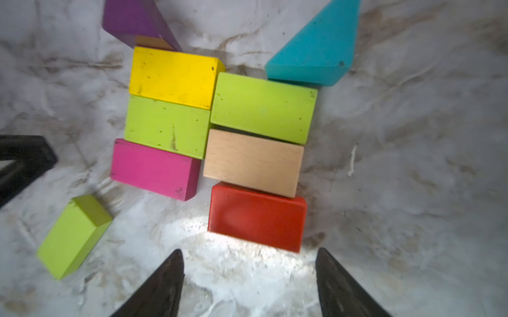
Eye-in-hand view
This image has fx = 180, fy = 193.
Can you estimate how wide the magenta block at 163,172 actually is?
28 mm.
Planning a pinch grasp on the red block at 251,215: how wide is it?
27 mm.
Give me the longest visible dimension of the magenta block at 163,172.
62 mm.
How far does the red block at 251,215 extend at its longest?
53 mm.
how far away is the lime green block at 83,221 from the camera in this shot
133 mm.
